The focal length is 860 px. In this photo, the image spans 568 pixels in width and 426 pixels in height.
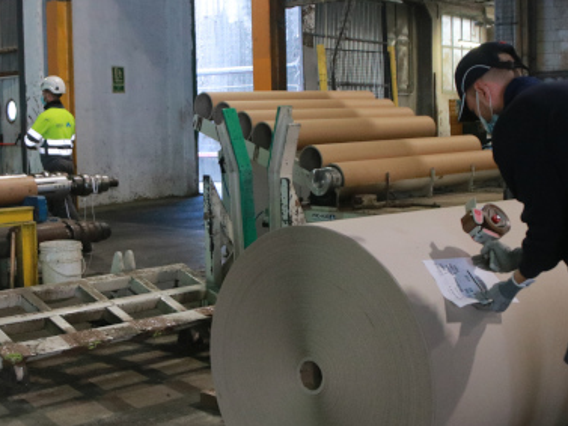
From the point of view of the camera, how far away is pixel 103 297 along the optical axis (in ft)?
15.8

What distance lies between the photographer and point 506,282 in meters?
2.64

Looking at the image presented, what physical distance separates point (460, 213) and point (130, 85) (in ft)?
35.2

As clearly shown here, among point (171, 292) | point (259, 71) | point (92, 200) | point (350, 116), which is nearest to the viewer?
point (171, 292)

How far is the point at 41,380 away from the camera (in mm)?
4496

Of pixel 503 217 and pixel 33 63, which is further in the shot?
pixel 33 63

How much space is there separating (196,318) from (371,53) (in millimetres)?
13074

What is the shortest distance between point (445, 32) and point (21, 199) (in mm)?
14816

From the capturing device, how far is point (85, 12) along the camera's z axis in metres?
12.7

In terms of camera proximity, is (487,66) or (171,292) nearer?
(487,66)

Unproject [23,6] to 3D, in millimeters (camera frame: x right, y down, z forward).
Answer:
(-3897, -3090, 12558)

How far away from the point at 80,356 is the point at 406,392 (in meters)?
2.89

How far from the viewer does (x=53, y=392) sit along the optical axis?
4.29 metres

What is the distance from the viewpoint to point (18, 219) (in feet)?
19.3

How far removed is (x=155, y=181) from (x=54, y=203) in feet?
21.5

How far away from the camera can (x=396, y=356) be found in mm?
2581

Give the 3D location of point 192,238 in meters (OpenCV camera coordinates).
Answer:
(-1.00, 0.28, 9.31)

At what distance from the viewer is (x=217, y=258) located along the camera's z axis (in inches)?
196

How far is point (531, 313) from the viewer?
2.96 metres

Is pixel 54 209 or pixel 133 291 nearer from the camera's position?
pixel 133 291

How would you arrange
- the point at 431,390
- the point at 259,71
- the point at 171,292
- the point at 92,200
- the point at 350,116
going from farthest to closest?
1. the point at 92,200
2. the point at 259,71
3. the point at 350,116
4. the point at 171,292
5. the point at 431,390

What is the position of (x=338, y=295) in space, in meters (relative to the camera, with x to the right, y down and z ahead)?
(0.17, 0.26, 2.73)

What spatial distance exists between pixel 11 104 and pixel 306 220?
371 inches
